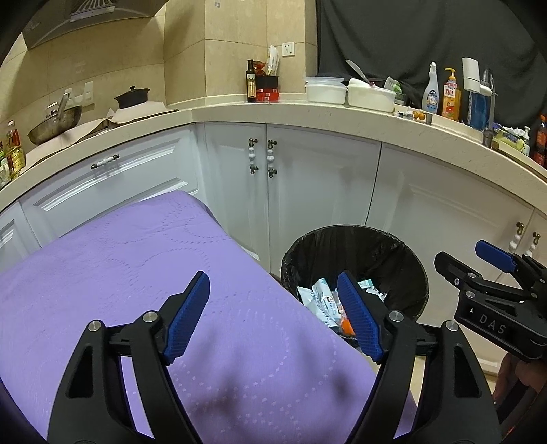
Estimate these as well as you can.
farther from camera: the beige counter at (376, 120) than the spot at pixel (155, 125)? (Use "null" if it's out of view.)

No

Can you see a dark bottle?

Yes

Depth reading at the spot at pixel (378, 61), in m?

0.698 m

Where in the image can you see any counter stand white containers? (Use "null" if it's out of view.)

(327, 93)

Is there a purple-covered table in view?

Yes

